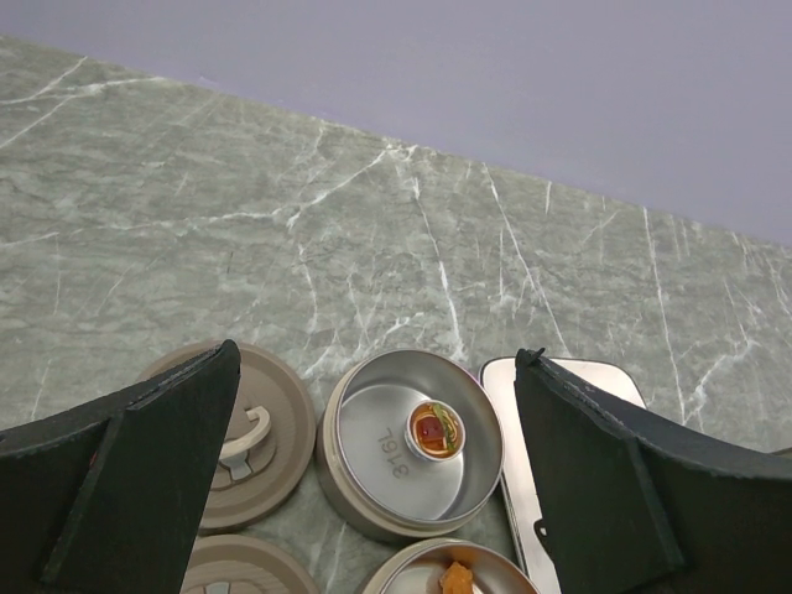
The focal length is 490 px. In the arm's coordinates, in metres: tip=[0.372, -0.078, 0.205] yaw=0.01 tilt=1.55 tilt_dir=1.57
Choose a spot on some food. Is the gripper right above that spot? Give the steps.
Food: pixel (460, 576)
Going straight down, the gripper lands at: (281, 506)
Gap right in the image: about 0.109 m
Gap up in the image: about -0.030 m
Image right, in the arm's axes = (cos(yaw), sin(yaw)) = (cos(0.01), sin(0.01)) = (1.000, 0.010)
Image up, in the arm's axes = (-sin(yaw), cos(yaw)) = (-0.010, 1.000)
Move = gap right * image right + gap up * image up = 0.109 * (1.000, 0.010) + (-0.030) * (-0.010, 1.000) = (0.109, -0.029) m
New position = tip + move = (0.372, -0.078) + (0.109, -0.029) = (0.481, -0.107) m
Distance to move = sqrt(0.109^2 + (-0.029)^2) = 0.113 m
Lined up (within 0.02 m)? 0.113 >= 0.02, so no
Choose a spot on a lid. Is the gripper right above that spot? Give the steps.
Lid: pixel (265, 457)
Going straight down, the gripper lands at: (281, 506)
Gap right in the image: about -0.014 m
Gap up in the image: about 0.026 m
Image right, in the arm's axes = (cos(yaw), sin(yaw)) = (cos(0.01), sin(0.01)) = (1.000, 0.010)
Image up, in the arm's axes = (-sin(yaw), cos(yaw)) = (-0.010, 1.000)
Move = gap right * image right + gap up * image up = -0.014 * (1.000, 0.010) + 0.026 * (-0.010, 1.000) = (-0.014, 0.026) m
New position = tip + move = (0.372, -0.078) + (-0.014, 0.026) = (0.358, -0.052) m
Distance to move = sqrt((-0.014)^2 + 0.026^2) = 0.030 m
Lined up (within 0.02 m)? 0.030 >= 0.02, so no
